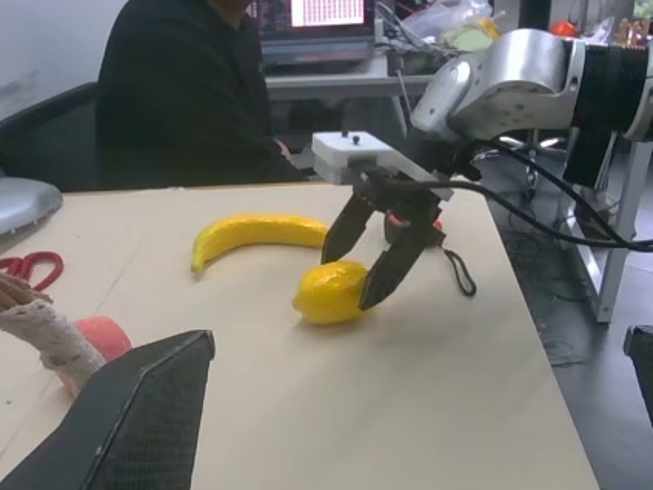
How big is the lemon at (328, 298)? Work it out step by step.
True size ≈ 5.0 cm
Opposite edges: (326, 323), (333, 262)
Size in the image = sqrt((333 - 326)^2 + (323 - 262)^2) = 61 px
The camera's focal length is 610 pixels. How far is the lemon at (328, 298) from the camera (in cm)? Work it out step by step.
Distance = focal length * true size / size in the image = 610 * 5.0 / 61 = 50.0 cm
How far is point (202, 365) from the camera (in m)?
0.096
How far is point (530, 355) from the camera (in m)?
0.468
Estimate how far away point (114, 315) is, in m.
0.569
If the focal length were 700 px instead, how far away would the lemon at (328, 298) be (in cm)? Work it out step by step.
Distance = focal length * true size / size in the image = 700 * 5.0 / 61 = 57.4 cm
